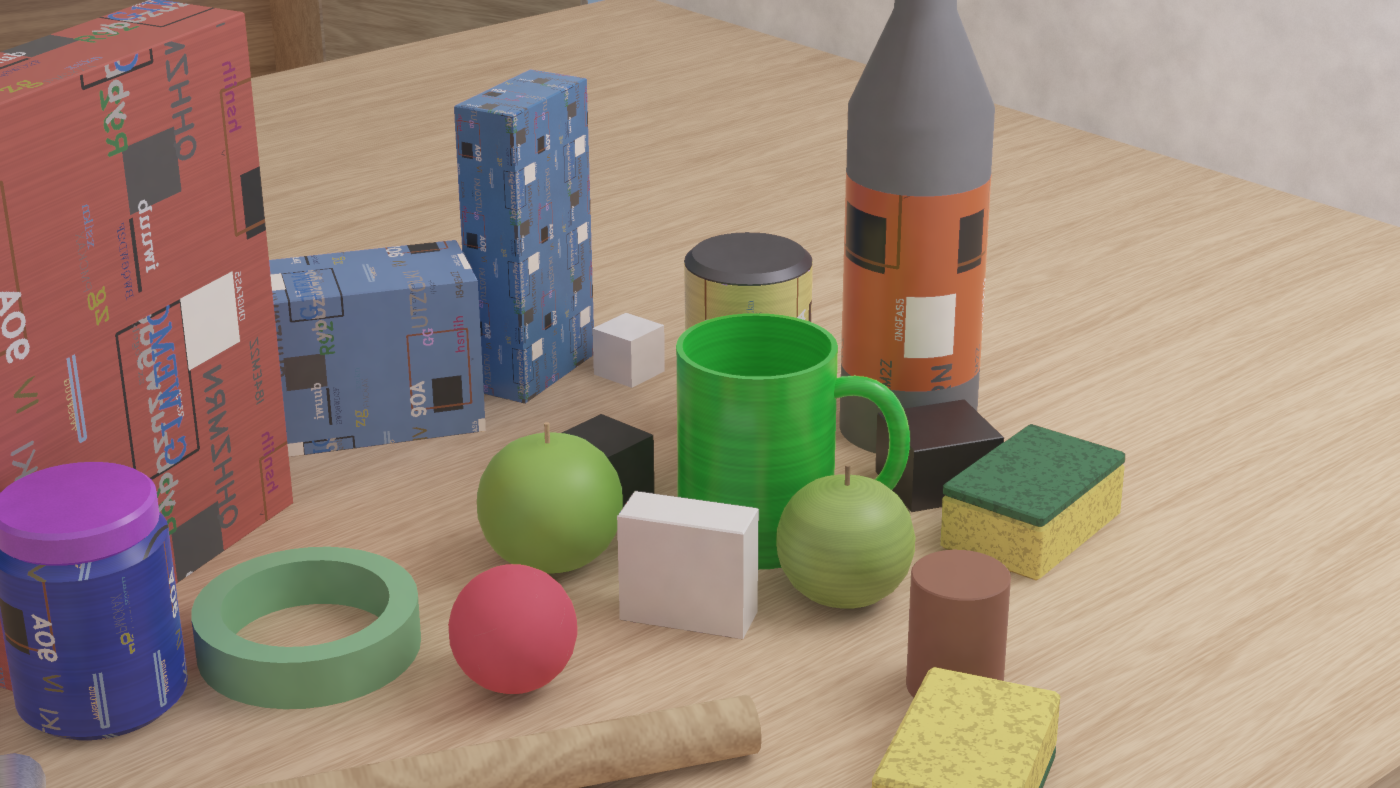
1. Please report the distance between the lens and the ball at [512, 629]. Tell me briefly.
Around 89.6 cm.
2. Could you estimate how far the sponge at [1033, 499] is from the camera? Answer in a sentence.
The camera is 101.4 cm from the sponge at [1033, 499].
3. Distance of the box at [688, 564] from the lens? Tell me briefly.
95.9 cm from the camera.
